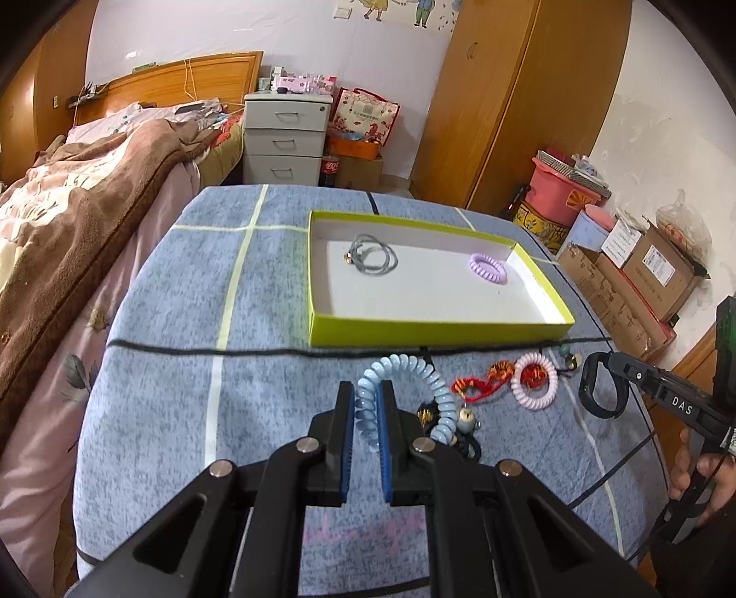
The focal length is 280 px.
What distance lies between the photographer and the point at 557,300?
0.274m

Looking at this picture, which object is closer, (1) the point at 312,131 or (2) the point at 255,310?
(2) the point at 255,310

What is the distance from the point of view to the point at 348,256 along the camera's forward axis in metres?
0.274

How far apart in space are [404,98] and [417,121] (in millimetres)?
175

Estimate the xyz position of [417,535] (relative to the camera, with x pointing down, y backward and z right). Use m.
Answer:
(0.125, -0.124, 0.031)

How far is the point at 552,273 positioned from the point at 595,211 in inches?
30.58

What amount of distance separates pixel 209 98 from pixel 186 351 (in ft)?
5.504

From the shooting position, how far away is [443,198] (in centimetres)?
126.5

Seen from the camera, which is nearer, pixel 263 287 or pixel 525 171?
pixel 263 287

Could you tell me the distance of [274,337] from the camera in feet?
0.648

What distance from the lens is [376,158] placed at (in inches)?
57.79

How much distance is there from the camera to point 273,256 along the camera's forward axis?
260mm

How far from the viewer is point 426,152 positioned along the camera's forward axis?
1.436 m

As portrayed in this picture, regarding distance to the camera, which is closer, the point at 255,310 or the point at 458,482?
the point at 458,482

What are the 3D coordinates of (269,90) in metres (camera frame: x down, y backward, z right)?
(-1.207, -1.087, -0.502)

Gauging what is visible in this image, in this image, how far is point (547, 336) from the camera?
0.248 meters

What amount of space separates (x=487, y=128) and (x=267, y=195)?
98.7cm
